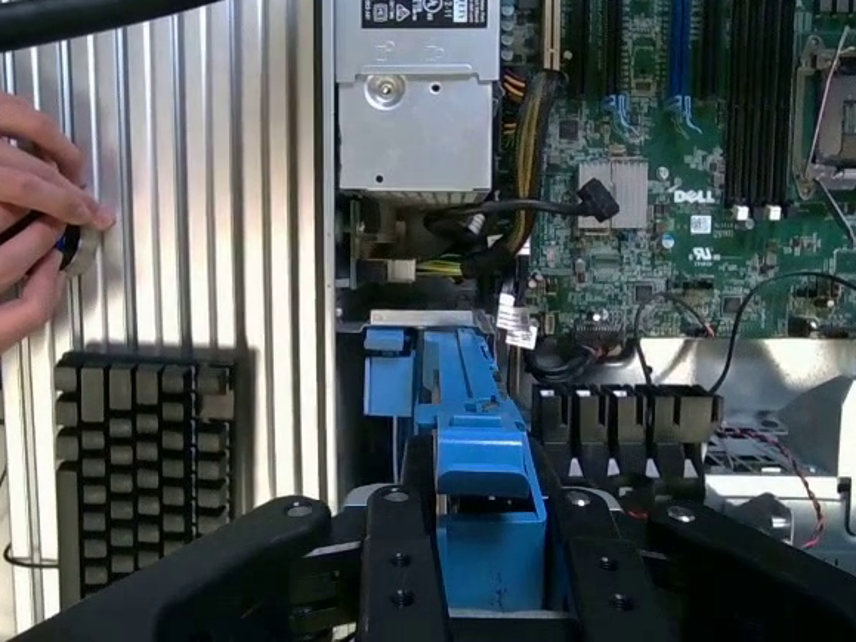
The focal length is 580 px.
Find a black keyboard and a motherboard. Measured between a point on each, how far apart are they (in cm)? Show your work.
Black keyboard: at (145, 435), depth ≈ 39.0 cm
Motherboard: at (731, 64), depth ≈ 37.0 cm
Difference in the image plane ≈ 45.5 cm
Depth difference = 39.0 − 37.0 = 2.0 cm
Total distance = √(difference in the image plane² + depth difference²) = √(45.5² + 2.0²) = 45.5 cm
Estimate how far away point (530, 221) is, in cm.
30.8
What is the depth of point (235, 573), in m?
0.086
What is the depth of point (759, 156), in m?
0.372
